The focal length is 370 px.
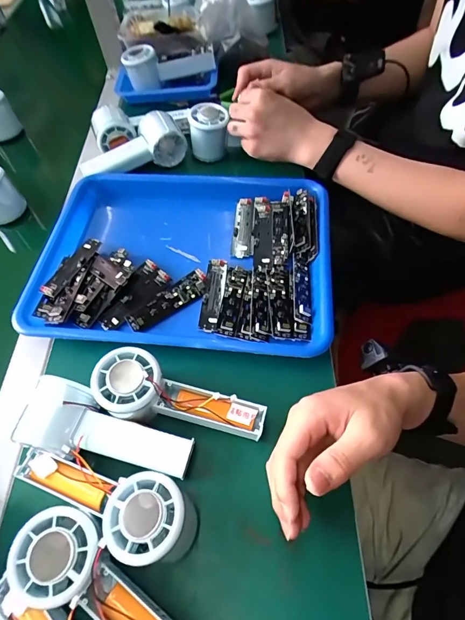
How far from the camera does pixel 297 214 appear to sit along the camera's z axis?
0.459 metres

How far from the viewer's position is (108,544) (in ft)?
0.829

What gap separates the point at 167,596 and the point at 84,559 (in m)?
0.073

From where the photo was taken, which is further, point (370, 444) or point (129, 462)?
point (129, 462)

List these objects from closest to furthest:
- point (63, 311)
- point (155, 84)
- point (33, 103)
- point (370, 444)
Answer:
point (370, 444), point (63, 311), point (155, 84), point (33, 103)

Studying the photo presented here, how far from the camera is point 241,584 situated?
0.289 meters

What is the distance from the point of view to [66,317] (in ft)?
1.292

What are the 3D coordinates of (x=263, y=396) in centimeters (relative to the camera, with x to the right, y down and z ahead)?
(3.2, 8.8, 38.0)

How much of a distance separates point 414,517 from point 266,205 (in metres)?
0.401

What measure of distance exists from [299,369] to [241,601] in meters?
0.196

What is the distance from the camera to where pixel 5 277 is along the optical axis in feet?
3.473

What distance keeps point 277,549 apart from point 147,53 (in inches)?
27.58

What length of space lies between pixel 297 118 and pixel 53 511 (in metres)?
0.488

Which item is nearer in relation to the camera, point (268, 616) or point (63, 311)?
point (268, 616)

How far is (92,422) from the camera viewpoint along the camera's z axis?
32.0 cm

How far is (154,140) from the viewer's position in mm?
515

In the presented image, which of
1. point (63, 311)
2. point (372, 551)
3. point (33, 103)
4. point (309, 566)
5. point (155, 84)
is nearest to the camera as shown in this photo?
point (309, 566)

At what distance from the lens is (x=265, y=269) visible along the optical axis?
431 millimetres

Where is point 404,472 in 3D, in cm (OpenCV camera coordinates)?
(20.6, 19.5, 44.7)

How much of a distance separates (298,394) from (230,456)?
93mm

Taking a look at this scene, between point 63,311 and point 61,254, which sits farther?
point 61,254

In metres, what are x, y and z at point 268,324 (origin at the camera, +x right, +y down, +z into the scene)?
(0.037, 0.015, 0.389)

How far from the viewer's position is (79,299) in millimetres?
402
